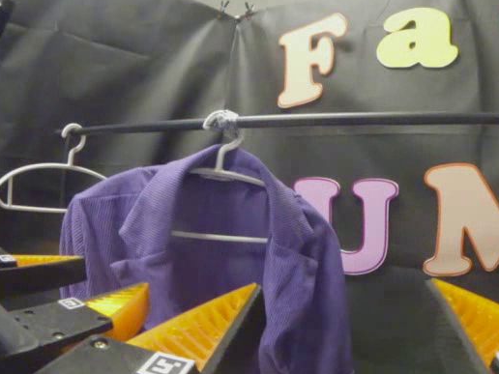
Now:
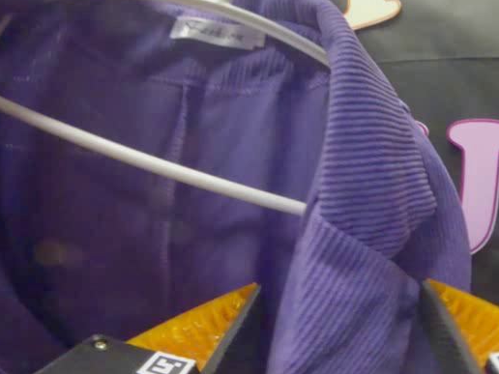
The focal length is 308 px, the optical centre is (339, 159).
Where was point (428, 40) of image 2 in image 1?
[340, 118]
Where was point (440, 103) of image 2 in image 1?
[347, 167]
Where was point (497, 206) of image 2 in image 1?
[387, 236]
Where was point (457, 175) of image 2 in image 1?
[358, 217]
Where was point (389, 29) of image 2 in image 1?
[313, 109]
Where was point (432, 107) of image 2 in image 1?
[343, 170]
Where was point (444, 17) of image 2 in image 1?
[352, 100]
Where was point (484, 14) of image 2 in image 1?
[381, 98]
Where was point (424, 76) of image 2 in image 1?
[336, 147]
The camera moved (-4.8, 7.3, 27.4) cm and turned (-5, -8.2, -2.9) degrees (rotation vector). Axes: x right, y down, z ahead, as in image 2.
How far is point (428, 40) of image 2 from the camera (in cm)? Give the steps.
Same point in image 1: (340, 118)
Lens distortion: too large to triangulate
Estimated depth ≈ 55.9 cm
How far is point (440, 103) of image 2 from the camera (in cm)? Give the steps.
Same point in image 1: (347, 167)
Lens distortion: too large to triangulate
Estimated depth ≈ 53.7 cm
